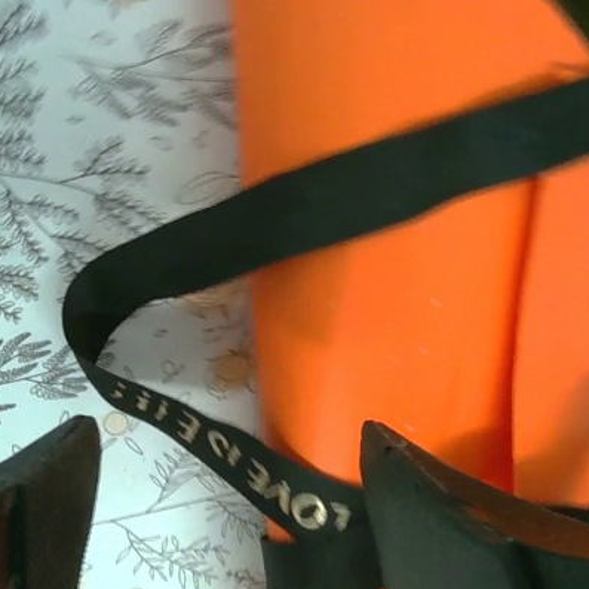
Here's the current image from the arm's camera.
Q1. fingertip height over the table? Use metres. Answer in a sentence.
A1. I'd estimate 0.074m.

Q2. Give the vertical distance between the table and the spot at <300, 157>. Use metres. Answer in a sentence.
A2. Its height is 0.050m.

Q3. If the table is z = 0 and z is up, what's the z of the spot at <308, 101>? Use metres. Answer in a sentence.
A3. It's 0.051m up.

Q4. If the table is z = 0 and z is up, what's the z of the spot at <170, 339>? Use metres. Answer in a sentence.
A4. Its height is 0.000m.

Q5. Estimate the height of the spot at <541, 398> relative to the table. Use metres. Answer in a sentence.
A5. It's 0.053m up.

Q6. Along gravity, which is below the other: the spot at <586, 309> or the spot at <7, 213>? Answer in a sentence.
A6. It's the spot at <7, 213>.

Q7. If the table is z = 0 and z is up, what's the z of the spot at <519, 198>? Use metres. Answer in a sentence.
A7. It's 0.059m up.

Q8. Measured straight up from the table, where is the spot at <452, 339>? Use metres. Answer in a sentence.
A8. It's 0.053m up.

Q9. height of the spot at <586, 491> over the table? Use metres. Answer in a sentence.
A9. Its height is 0.057m.

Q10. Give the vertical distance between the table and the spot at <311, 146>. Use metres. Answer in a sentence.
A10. It's 0.051m up.

